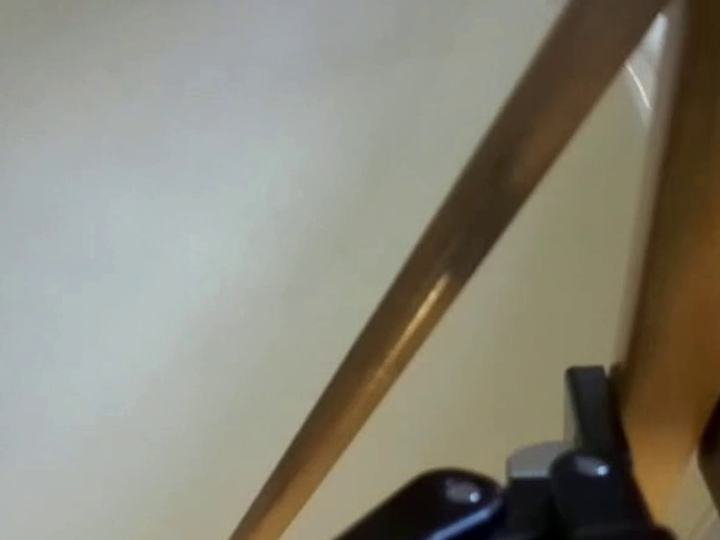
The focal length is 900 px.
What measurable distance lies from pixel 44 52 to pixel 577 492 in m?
1.49

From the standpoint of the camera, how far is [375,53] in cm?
154.6

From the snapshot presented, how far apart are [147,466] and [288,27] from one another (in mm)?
767

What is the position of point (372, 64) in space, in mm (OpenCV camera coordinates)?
(25, -345, 1546)

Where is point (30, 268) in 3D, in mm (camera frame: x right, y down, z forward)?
(-506, 0, 1505)

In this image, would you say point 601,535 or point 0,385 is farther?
point 0,385

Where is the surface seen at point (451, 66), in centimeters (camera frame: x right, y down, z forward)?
(16.2, -35.1, 156.8)

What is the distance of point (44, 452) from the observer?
154.1cm

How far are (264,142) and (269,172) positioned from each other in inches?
1.91

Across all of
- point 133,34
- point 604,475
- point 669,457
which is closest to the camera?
point 604,475

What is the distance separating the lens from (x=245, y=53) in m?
1.51

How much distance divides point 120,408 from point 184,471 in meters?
0.15

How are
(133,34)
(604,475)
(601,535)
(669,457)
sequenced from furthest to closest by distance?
1. (133,34)
2. (669,457)
3. (604,475)
4. (601,535)

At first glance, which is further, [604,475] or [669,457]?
[669,457]

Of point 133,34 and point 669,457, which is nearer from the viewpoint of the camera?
point 669,457

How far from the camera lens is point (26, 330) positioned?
1.51 metres

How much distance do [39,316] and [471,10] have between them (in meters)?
0.87

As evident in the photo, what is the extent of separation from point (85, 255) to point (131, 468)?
362mm

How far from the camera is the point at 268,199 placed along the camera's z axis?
60.89 inches

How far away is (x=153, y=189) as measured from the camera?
1.52 m

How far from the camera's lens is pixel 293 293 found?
5.161ft

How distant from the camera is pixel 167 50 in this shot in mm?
1495

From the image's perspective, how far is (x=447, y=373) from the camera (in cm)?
161.9
